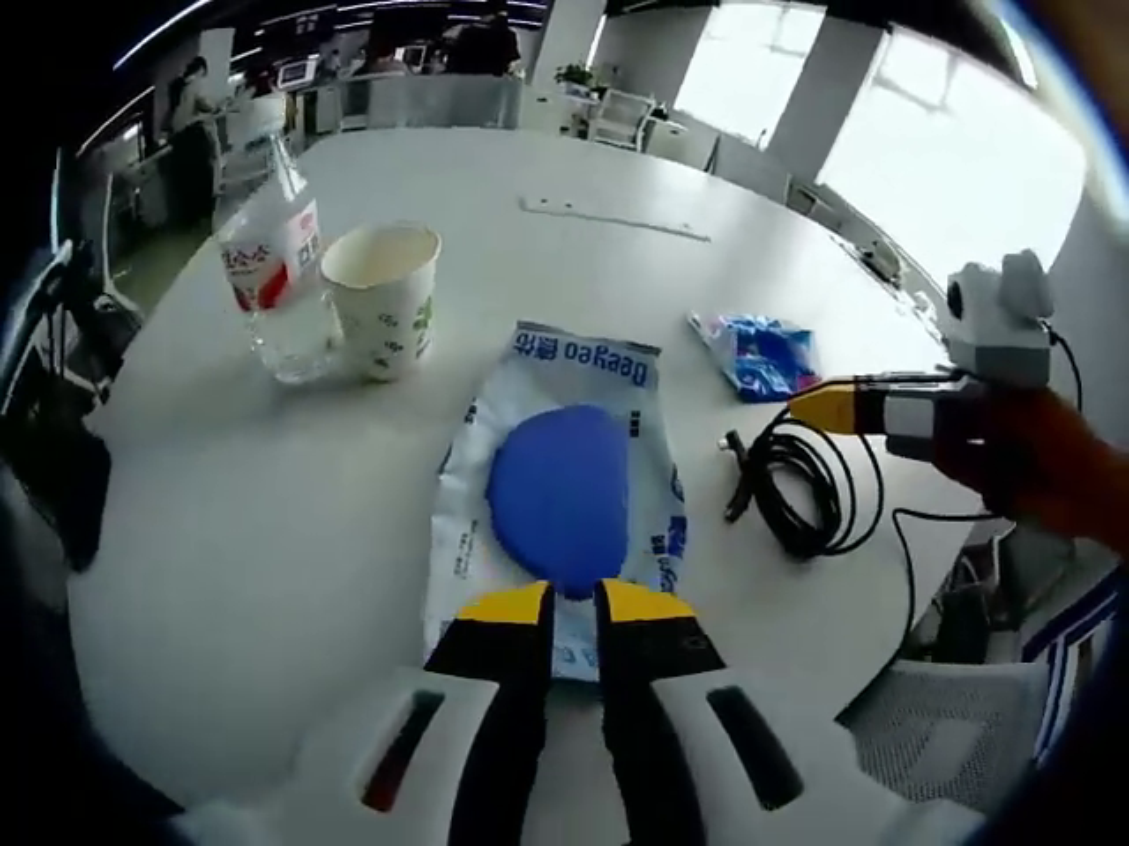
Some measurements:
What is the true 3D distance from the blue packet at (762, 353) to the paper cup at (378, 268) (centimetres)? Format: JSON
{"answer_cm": 32.3}
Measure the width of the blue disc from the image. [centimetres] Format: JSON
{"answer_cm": 7.1}
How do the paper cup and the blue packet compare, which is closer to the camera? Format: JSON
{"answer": "paper cup"}
